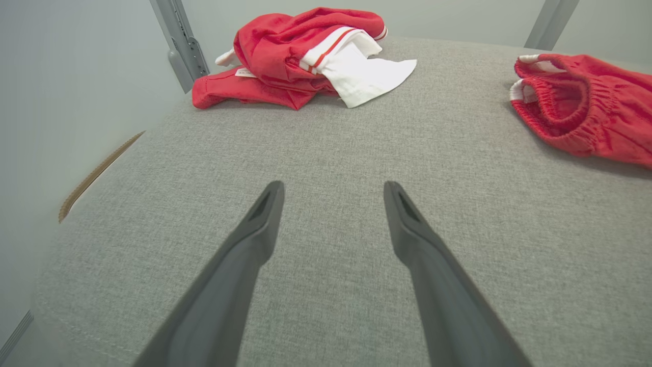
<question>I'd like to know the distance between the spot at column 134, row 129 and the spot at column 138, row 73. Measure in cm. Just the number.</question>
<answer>13.6</answer>
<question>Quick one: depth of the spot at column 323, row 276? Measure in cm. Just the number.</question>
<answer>15.5</answer>
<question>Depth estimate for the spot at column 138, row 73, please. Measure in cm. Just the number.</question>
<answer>58.5</answer>
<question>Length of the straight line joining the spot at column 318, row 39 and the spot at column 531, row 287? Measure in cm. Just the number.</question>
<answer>26.7</answer>
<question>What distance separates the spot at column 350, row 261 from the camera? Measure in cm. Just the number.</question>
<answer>15.8</answer>
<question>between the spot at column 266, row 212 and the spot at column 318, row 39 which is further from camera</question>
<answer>spot at column 318, row 39</answer>
